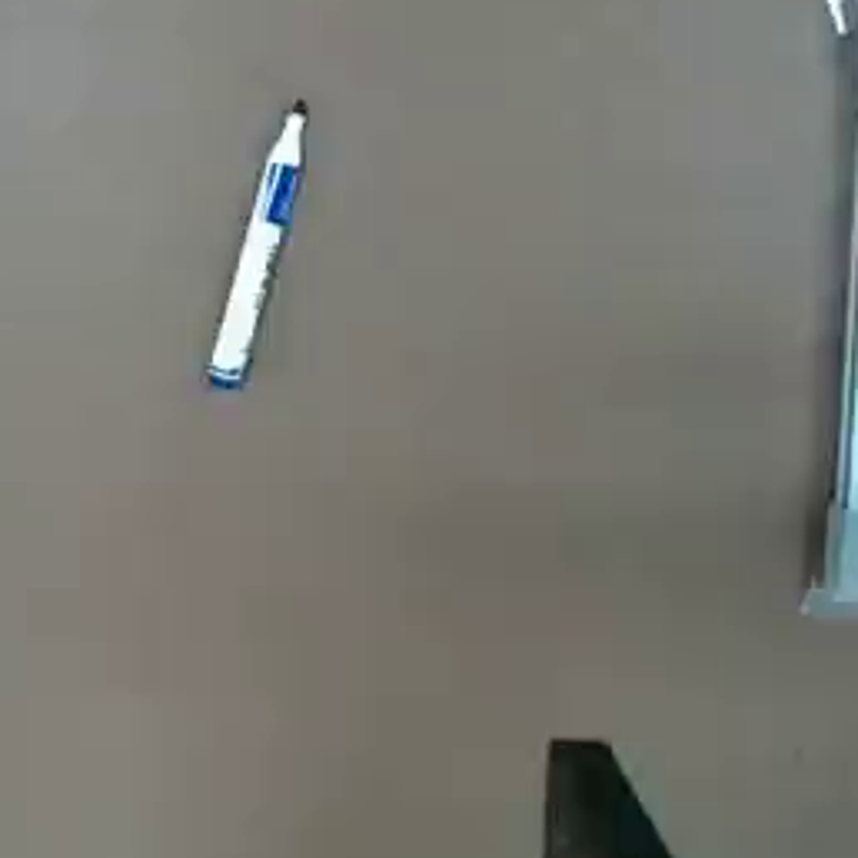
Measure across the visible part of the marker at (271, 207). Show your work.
Physical size ~ 13.6 cm
Opposite edges: (223, 386), (301, 101)
Apparent size = sqrt((301 - 223)**2 + (386 - 101)**2) = 295 px
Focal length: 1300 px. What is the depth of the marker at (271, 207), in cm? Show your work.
Distance = focal length * physical size / apparent size = 1300 * 13.6 / 295 = 59.9 cm
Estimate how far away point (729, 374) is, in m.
0.604
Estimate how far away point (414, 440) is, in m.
0.613
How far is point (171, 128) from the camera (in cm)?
60.2
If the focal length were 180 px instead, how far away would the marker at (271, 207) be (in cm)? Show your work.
Distance = focal length * physical size / apparent size = 180 * 13.6 / 295 = 8.3 cm
